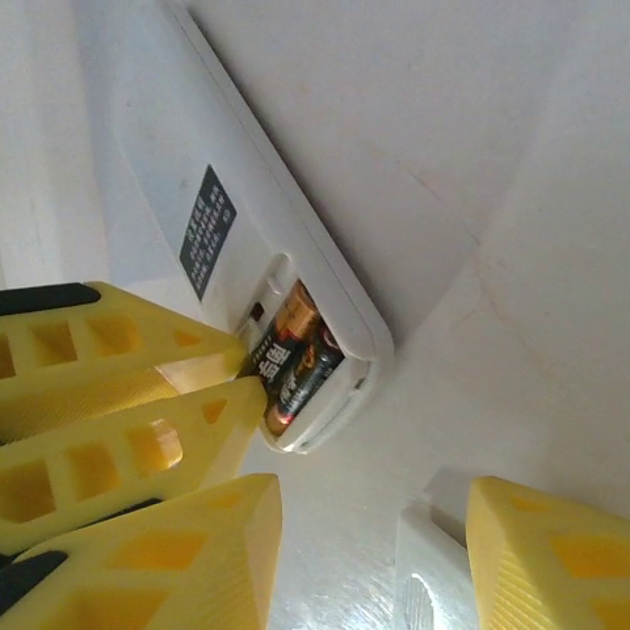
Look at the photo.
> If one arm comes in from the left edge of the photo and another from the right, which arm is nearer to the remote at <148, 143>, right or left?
left
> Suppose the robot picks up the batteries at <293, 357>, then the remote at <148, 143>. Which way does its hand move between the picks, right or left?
left
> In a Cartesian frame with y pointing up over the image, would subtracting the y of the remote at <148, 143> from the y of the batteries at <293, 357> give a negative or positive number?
negative
